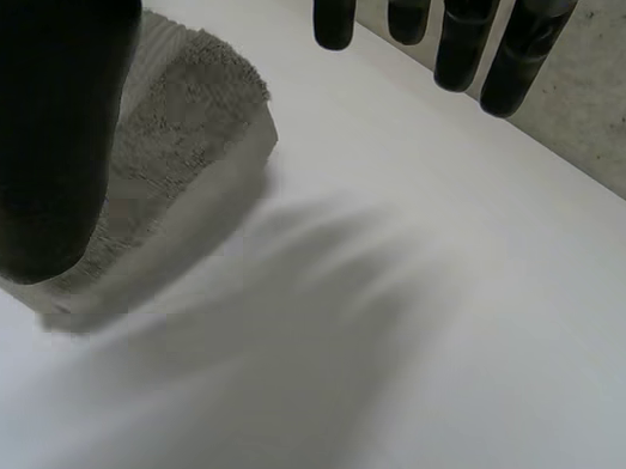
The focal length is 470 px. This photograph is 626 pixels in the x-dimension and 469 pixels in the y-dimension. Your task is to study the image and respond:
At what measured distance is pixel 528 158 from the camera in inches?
20.61

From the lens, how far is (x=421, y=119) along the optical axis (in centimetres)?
47.1

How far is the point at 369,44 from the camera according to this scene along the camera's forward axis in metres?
0.63

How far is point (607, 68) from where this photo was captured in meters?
0.54

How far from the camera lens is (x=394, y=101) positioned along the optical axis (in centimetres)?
47.6

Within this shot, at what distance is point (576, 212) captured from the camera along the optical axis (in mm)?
456

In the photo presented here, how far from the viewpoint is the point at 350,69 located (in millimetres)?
499

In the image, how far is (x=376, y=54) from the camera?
60.2 cm

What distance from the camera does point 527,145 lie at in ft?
1.85
